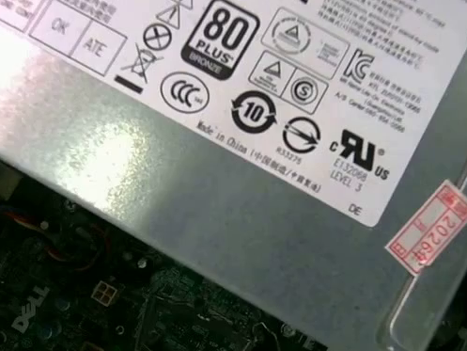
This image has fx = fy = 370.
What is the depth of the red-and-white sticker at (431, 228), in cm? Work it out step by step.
Actual size ≈ 1.5 cm
Opposite edges: (401, 262), (462, 195)
Apparent size = √((462 − 401)² + (262 − 195)²) = 91 px
Depth = focal length × actual size / apparent size = 370 × 1.5 / 91 = 6.1 cm
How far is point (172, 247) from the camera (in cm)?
5.7
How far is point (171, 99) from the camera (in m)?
0.058
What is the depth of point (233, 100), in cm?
5.9
